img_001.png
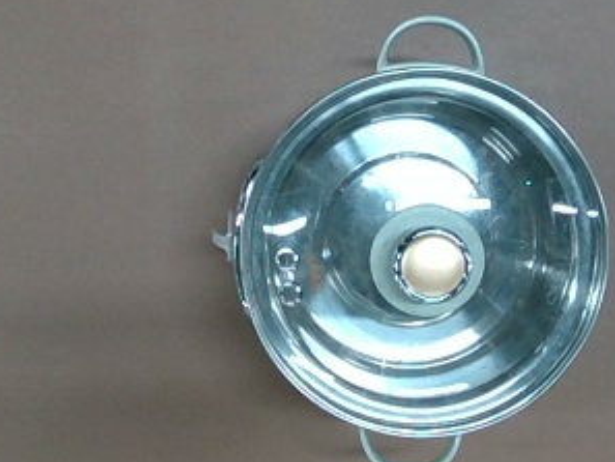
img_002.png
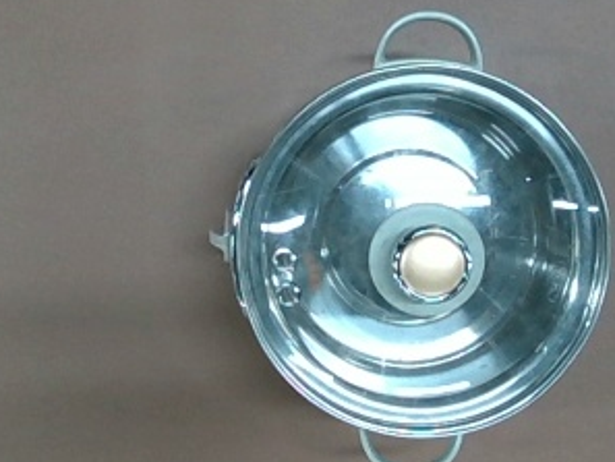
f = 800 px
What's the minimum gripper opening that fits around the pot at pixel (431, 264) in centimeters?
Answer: 25.3 centimetres
